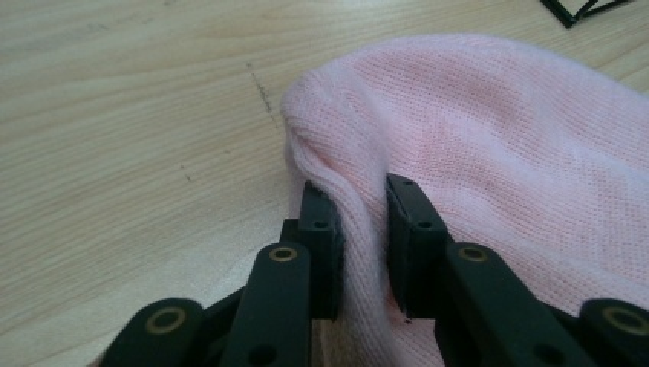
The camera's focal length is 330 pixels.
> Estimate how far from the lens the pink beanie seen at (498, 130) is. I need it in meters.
About 0.131m.
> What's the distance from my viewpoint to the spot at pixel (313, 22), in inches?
It's 6.7in away.
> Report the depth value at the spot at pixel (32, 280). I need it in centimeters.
11.9cm from the camera.
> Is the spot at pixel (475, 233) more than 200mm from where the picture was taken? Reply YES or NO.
NO
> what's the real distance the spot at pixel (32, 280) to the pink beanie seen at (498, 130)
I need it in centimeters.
Best guess: 18.3cm.
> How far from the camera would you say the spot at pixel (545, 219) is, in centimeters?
Looks like 11.3cm.
